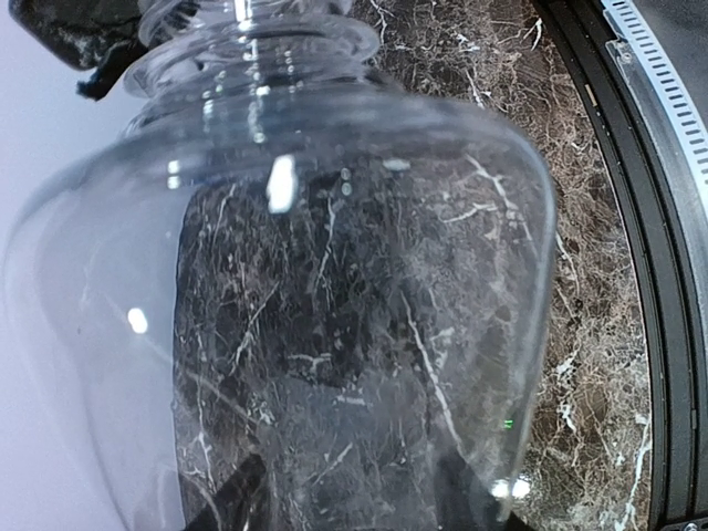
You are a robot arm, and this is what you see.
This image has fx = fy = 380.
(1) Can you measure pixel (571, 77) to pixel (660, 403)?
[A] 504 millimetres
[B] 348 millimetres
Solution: [B]
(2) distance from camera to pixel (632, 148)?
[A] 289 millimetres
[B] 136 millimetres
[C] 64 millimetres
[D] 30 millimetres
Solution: [A]
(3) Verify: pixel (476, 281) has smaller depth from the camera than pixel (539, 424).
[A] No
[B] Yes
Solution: [B]
